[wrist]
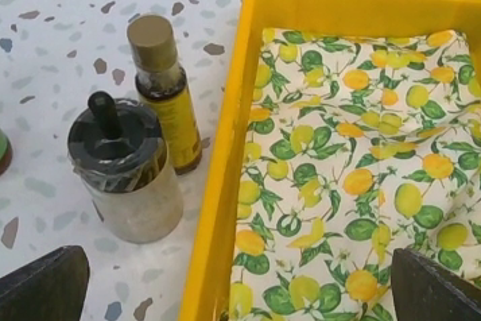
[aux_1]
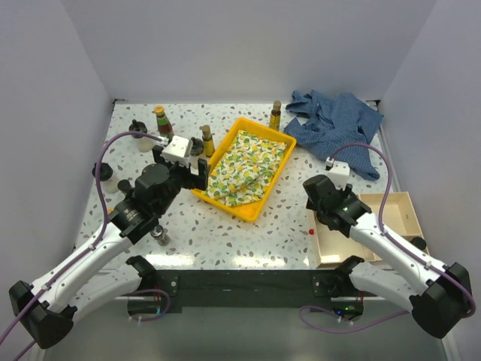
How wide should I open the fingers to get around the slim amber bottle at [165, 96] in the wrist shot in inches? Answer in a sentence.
Width-wise, the slim amber bottle at [165, 96] in the wrist shot comes in at 1.3 in.
